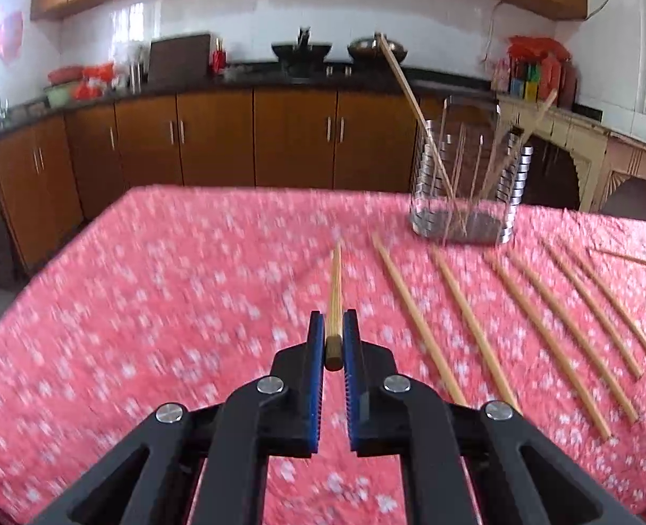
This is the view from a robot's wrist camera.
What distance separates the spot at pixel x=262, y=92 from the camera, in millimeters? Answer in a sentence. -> The spot at pixel x=262, y=92 is at a depth of 1275 millimeters.
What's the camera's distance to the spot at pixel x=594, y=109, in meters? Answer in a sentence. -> Looking through the camera, the spot at pixel x=594, y=109 is about 1.268 meters away.
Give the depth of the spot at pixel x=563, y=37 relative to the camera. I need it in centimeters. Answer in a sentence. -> From the lens, the spot at pixel x=563, y=37 is about 135.6 centimeters away.
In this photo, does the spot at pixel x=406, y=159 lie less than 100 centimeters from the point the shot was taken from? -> no
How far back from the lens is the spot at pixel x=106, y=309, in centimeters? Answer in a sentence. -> Measured from the camera, the spot at pixel x=106, y=309 is 25.3 centimeters away.
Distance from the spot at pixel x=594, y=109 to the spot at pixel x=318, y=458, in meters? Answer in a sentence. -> The spot at pixel x=318, y=458 and the spot at pixel x=594, y=109 are 2.173 meters apart.
